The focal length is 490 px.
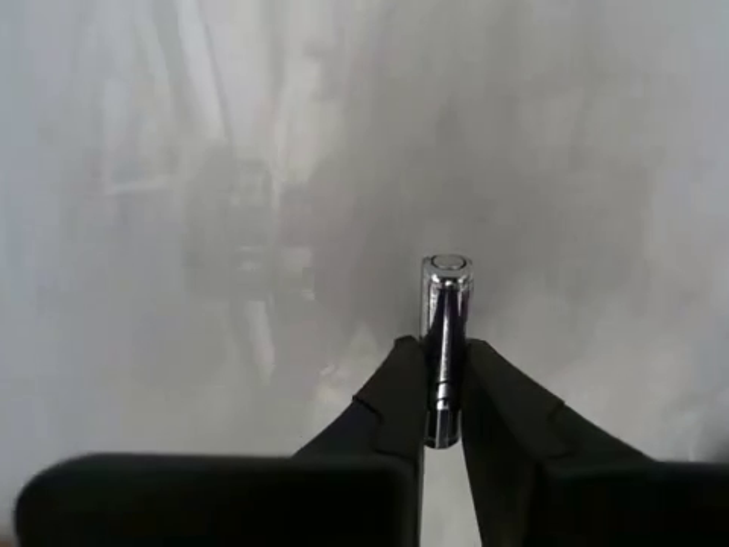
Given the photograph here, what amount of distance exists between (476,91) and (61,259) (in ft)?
0.32

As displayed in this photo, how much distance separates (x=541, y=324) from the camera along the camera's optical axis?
0.12 m

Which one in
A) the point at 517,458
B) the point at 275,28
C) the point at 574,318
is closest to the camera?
the point at 517,458

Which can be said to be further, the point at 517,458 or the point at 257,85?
the point at 257,85

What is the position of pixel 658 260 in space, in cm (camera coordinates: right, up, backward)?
(6.7, 0.3, -11.0)

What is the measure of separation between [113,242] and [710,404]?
0.15m

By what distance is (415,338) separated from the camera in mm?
116

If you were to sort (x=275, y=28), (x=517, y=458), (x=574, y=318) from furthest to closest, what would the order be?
(x=574, y=318), (x=275, y=28), (x=517, y=458)

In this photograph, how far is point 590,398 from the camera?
4.85 inches

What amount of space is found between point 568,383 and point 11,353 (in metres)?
0.14

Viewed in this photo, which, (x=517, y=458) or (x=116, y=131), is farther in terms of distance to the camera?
(x=116, y=131)

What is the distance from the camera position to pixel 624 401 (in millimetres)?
123

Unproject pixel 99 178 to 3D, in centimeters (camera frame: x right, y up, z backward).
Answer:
(-5.6, 2.0, -10.6)

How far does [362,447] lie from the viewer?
0.06 metres

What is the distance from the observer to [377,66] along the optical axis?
9.7cm

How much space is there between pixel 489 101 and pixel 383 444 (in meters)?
0.07

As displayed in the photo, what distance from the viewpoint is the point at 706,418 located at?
4.91 inches

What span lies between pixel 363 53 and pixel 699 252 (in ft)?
0.28

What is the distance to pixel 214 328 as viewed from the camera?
0.12m

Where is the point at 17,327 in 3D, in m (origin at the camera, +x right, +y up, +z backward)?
(-0.083, -0.013, -0.119)

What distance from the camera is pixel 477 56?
0.314 ft

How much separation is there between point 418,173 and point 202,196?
4.6 cm

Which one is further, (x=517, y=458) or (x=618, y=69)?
(x=618, y=69)
